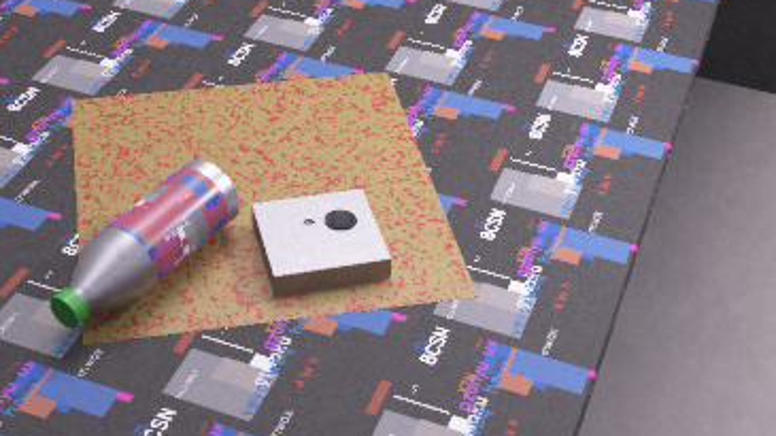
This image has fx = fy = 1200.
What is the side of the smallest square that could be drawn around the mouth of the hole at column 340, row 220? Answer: roughly 30 millimetres
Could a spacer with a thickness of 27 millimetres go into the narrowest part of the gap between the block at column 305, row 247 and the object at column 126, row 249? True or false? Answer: false
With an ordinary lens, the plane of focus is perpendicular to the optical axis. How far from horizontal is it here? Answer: roughly 50°
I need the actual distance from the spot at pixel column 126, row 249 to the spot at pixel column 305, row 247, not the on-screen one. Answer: roughly 156 millimetres
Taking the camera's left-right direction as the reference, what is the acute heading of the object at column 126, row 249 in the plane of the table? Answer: roughly 58°
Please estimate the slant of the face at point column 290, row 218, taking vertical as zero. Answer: roughly 90°
